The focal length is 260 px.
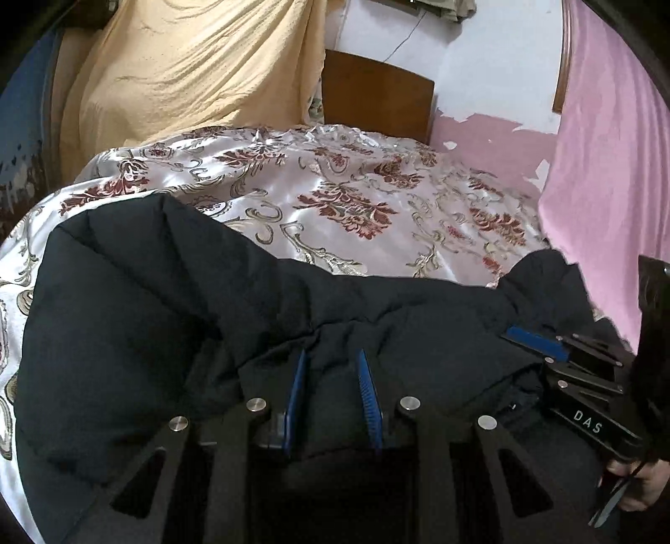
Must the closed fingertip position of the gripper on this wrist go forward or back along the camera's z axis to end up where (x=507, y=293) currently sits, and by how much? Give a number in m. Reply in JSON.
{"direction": "forward", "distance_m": 0.064}

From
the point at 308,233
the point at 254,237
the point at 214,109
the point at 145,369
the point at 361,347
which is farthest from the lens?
the point at 214,109

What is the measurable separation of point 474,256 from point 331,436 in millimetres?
346

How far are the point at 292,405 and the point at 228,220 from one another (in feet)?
0.76

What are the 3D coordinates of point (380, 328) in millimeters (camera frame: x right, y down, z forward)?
(26, 20, 133)

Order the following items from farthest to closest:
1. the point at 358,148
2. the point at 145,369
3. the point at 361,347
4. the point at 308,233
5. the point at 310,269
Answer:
the point at 358,148 → the point at 308,233 → the point at 310,269 → the point at 361,347 → the point at 145,369

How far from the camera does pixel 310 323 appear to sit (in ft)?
0.42

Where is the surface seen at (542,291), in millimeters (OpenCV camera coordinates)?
(191, 0, 176)

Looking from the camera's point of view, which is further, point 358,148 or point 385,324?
point 358,148

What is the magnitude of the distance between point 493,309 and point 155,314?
21.7 cm

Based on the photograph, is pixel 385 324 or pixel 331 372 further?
pixel 385 324

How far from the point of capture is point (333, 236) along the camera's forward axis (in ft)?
0.94

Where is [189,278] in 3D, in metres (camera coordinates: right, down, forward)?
(-0.073, -0.007, 0.119)

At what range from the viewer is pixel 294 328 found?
124mm

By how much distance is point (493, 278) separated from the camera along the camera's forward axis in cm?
29.6

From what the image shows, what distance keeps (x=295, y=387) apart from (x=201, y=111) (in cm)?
96.3

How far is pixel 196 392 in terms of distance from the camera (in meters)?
0.10

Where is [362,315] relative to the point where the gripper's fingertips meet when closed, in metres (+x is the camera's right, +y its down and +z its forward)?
(0.017, -0.022, 0.008)

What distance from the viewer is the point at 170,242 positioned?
119 millimetres

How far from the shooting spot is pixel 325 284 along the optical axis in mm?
145

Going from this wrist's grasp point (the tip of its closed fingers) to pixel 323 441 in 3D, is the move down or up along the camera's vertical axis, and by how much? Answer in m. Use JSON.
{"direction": "down", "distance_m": 0.019}

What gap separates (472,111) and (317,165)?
1.25 meters

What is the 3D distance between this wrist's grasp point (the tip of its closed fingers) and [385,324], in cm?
3.5

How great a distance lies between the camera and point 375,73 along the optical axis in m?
1.06

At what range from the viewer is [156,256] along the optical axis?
0.364 ft

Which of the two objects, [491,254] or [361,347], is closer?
[361,347]

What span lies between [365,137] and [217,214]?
104.4 centimetres
